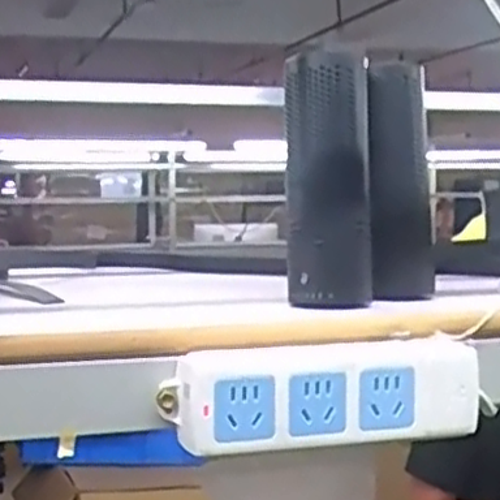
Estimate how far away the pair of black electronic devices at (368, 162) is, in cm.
57.5
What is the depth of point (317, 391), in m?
0.450
